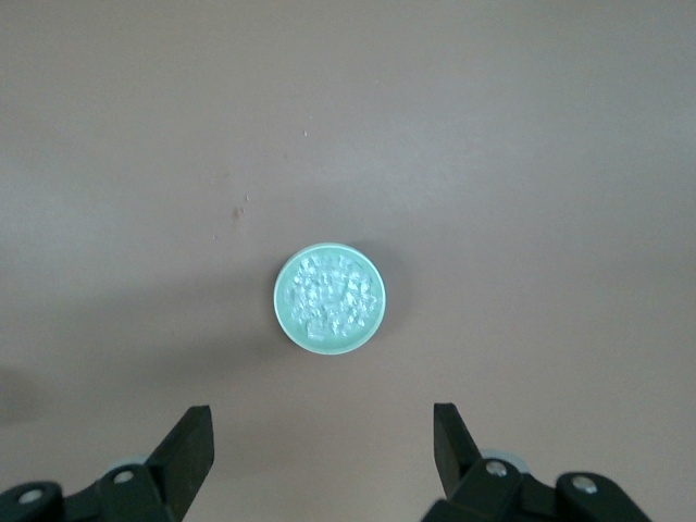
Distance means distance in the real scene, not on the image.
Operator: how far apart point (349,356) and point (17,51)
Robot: The real-world distance between point (349,356) and point (17,51) is approximately 565 millimeters.
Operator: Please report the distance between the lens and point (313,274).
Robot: Point (313,274) lies at roughly 534 millimeters from the camera.
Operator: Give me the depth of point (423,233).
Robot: In camera coordinates, point (423,233) has a depth of 556 millimeters.
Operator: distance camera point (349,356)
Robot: Along the camera's viewing axis, point (349,356) is 571 millimeters out.
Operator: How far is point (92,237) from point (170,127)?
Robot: Going straight from point (92,237) to point (170,127) covers 175 millimeters.
